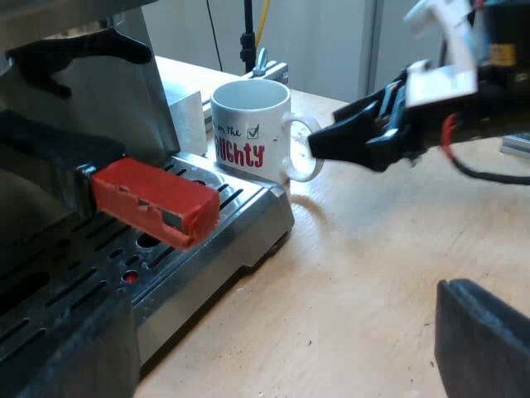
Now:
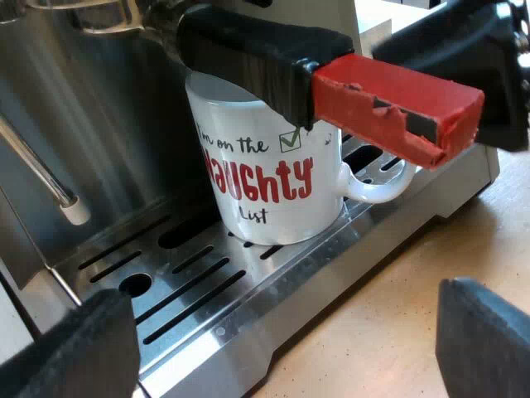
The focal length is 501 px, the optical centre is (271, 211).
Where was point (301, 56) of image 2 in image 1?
[81, 163]
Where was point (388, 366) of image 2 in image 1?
out of view
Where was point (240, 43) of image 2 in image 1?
[29, 148]
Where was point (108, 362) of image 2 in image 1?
on the gripper
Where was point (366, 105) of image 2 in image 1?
[133, 203]
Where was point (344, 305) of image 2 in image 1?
[167, 356]
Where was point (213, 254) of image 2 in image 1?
[29, 327]
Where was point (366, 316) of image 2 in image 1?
[186, 363]
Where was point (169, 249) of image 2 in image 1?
out of view
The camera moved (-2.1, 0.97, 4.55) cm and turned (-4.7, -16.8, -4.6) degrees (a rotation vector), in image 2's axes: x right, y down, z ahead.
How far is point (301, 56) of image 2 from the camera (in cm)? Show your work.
Match in image 1: (81, 163)
Lens distortion: small
Without the rotation = (81, 163) rotated by (4.7, 16.8, 4.6) degrees = (241, 117)
Disparity in y = 117 − 56 = 61 px
Pixels from centre = 117 − 211 = -94 px
Depth = (focal length × move down − pixels from centre × move ahead) ÷ disparity = (501 × 0.97 − (-94) × 4.55) ÷ 61 = (485.97 − (-427.7)) ÷ 61 = 913.67 ÷ 61 = 15.0 cm
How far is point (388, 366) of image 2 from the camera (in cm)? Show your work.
Match in image 1: out of view, so can't triangulate
Depth by eye ≈ 28.9 cm
